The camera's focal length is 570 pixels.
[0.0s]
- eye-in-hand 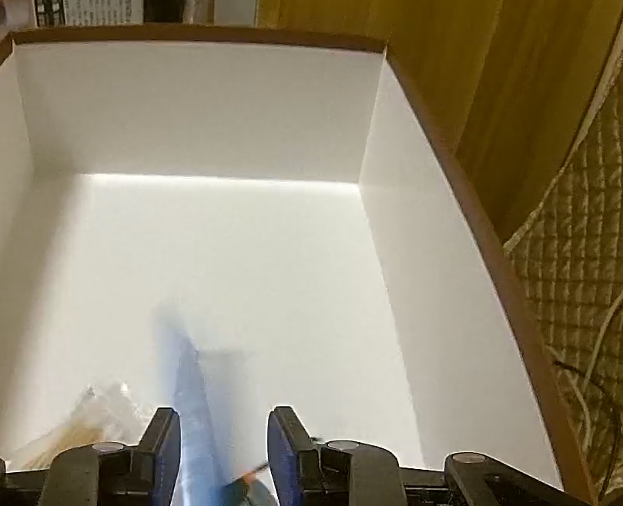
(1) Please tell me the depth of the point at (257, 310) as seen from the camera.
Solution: 327 mm
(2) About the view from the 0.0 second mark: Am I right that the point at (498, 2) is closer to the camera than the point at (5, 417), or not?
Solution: nope
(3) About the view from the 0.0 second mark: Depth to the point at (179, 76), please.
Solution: 348 mm
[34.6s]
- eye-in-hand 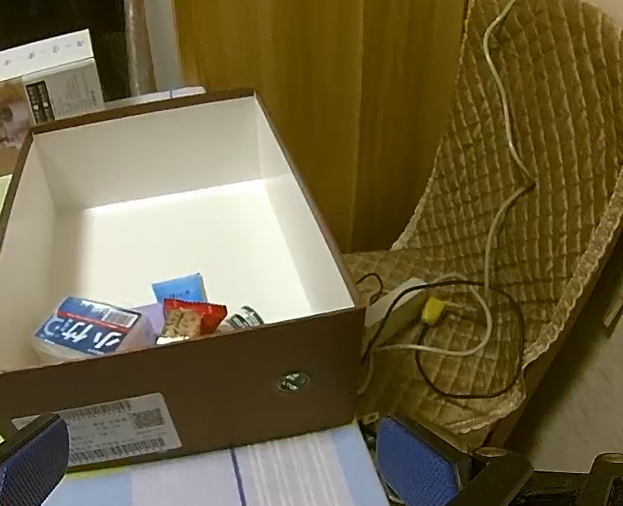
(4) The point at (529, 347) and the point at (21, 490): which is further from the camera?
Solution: the point at (529, 347)
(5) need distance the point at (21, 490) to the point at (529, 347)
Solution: 780 mm
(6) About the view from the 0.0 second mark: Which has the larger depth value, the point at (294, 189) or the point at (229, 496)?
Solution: the point at (294, 189)
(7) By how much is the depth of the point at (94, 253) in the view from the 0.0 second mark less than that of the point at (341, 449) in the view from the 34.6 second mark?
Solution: 55 mm
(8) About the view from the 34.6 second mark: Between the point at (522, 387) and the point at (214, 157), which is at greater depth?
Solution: the point at (522, 387)
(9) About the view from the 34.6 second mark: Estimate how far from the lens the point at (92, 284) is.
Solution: 522 mm
